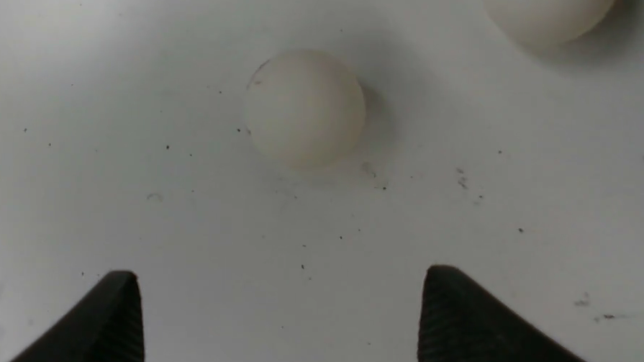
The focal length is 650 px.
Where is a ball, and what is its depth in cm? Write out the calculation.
Pixel: (305, 97)
Edges: (245, 109), (365, 109)
Size in pixels = 365 - 245 = 120 px
Real size ≈ 4.2 cm
Distance = focal length · real size / size in pixels = 650 · 4.2 / 120 = 22.8 cm
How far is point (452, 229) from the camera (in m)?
0.230
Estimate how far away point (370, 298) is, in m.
0.234
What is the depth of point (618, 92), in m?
0.222
